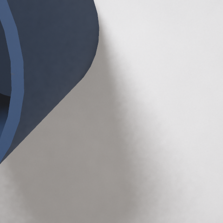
depth at the surface at (44, 105) - 0.103 meters.
the surface at (173, 20) z-depth - 0.172 meters.
depth reading for the surface at (104, 221) - 0.217 meters.
lens-to-surface at (97, 90) distance - 0.189 meters.
the surface at (82, 108) depth - 0.194 meters.
